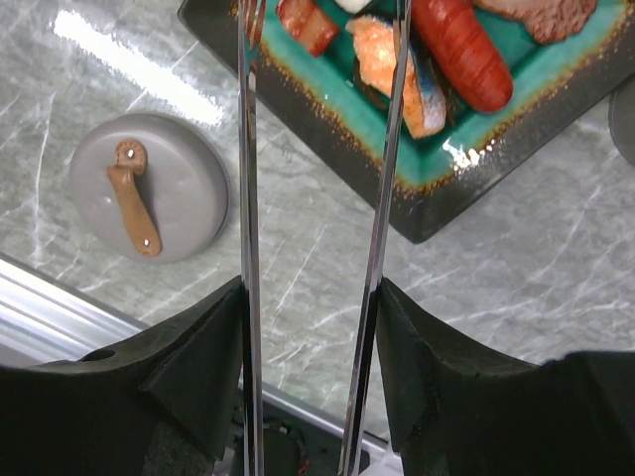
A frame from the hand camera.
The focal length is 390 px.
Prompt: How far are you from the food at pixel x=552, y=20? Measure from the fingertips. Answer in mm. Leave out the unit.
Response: 201

